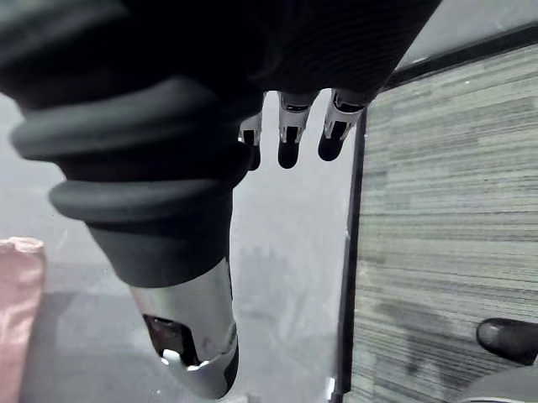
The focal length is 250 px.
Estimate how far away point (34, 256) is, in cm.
21.5
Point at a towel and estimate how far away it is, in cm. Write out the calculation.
Pixel: (18, 294)
Endpoints: (23, 238), (23, 375)
Apparent span = 375 − 238 = 137 px
Actual span ≈ 11.4 cm
Depth = focal length × actual span ÷ apparent span = 250 × 11.4 ÷ 137 = 20.8 cm
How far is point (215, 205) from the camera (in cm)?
5.7
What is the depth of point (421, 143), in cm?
64.7
